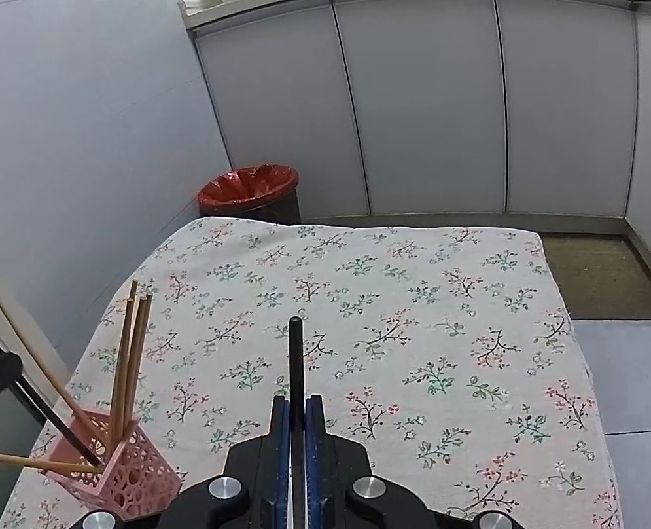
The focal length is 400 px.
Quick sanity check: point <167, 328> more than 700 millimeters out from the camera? No.
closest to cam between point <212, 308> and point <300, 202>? Point <212, 308>.
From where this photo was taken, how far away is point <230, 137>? About 1133 millimeters.
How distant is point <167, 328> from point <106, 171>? About 400 millimeters.
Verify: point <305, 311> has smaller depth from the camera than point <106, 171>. Yes.
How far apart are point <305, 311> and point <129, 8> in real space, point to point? About 817 millimeters.
